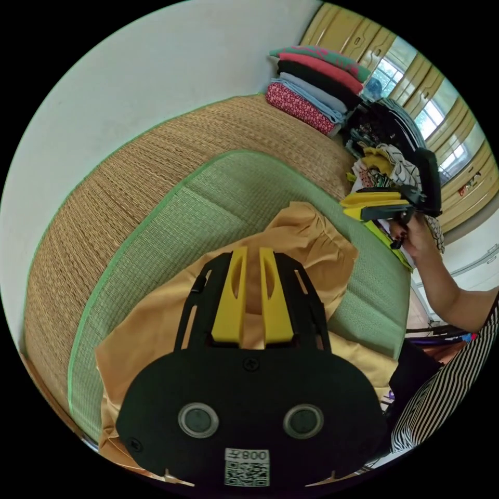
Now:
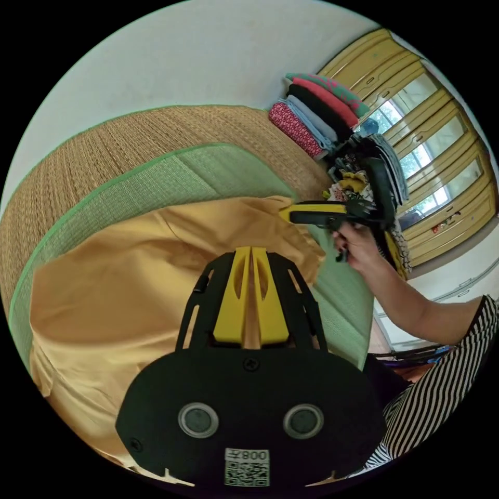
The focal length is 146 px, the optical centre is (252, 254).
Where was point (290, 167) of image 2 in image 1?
[307, 156]
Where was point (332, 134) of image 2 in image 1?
[340, 105]
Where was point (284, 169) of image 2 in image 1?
[301, 160]
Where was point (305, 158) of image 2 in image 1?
[319, 137]
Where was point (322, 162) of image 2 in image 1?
[337, 137]
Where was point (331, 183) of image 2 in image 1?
[353, 161]
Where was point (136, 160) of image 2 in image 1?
[147, 204]
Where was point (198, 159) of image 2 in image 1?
[210, 181]
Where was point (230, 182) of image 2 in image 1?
[251, 199]
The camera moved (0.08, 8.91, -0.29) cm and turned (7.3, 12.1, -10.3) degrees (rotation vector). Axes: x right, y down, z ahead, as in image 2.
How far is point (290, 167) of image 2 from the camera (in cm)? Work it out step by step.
Match in image 1: (307, 156)
Lens distortion: too large to triangulate
Estimated depth ≈ 53.1 cm
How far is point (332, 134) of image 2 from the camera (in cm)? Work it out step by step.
Match in image 1: (340, 105)
Lens distortion: too large to triangulate
Estimated depth ≈ 59.7 cm
